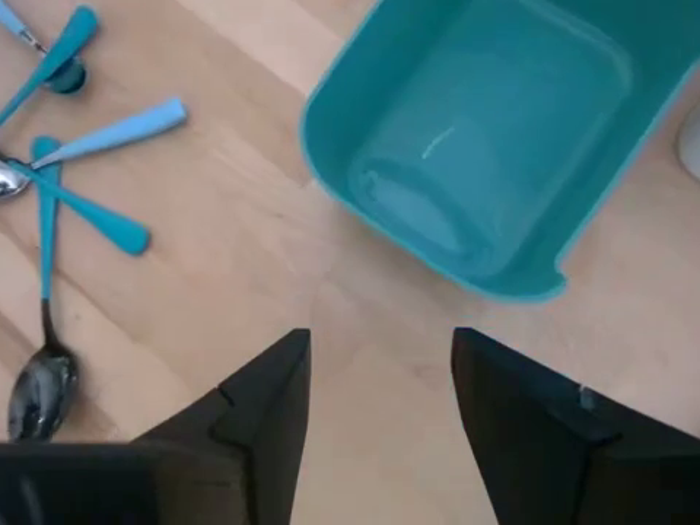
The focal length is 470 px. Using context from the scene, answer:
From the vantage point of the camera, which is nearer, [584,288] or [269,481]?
[269,481]

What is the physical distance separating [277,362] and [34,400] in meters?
0.26

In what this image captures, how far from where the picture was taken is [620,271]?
282mm

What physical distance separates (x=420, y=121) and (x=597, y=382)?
0.19m

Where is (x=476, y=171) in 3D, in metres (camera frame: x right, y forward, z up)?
(0.077, 0.291, 0.056)

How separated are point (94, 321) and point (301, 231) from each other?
14.5 centimetres

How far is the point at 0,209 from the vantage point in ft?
1.01

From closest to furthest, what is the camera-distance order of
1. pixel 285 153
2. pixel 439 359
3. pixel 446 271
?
1. pixel 446 271
2. pixel 439 359
3. pixel 285 153

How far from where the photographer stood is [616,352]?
0.907ft

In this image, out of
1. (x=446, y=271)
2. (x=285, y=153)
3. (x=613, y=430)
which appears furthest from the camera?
(x=285, y=153)

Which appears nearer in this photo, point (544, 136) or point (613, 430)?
point (613, 430)

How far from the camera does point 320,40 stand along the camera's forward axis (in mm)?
311

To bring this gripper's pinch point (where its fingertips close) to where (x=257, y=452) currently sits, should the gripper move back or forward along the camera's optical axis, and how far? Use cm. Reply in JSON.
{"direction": "back", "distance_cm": 4.8}

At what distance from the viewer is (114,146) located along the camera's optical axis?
308 millimetres

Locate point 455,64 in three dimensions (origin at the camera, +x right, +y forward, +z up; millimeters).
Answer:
(66, 300, 125)

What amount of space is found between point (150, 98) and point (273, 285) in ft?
0.50

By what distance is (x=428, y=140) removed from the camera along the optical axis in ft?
0.97

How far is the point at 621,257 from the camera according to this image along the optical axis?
283mm

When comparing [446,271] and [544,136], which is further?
[544,136]

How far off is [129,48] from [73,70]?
0.04 m

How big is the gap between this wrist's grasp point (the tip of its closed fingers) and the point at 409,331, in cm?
17.8

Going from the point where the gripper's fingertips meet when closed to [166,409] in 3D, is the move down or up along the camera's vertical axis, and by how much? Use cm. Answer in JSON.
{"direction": "down", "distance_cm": 7.1}

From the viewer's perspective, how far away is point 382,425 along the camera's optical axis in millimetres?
278

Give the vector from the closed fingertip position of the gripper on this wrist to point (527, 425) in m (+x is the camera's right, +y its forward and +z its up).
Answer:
(0.021, -0.035, -0.006)

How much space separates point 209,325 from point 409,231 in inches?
5.37

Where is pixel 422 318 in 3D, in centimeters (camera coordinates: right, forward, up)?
(4.3, 28.4, -3.4)

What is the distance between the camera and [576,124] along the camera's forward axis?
0.951ft
